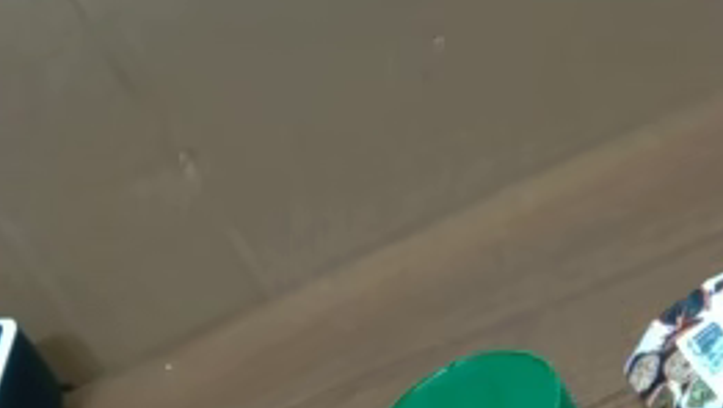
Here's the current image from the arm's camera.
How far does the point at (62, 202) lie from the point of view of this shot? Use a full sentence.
The range from the camera to the point at (62, 202) is 64.6 centimeters.
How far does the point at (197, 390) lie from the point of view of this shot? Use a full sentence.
The range from the camera to the point at (197, 390) is 58.9 centimeters.
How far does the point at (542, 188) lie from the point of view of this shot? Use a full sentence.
The range from the camera to the point at (542, 188) is 60.1 centimeters.
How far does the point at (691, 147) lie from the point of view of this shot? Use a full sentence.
The range from the camera to the point at (691, 147) is 54.9 centimeters.
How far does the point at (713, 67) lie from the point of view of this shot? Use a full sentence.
The range from the camera to the point at (713, 67) is 59.5 centimeters.
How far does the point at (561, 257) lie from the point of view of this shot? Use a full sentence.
The range from the camera to the point at (561, 257) is 50.9 centimeters.
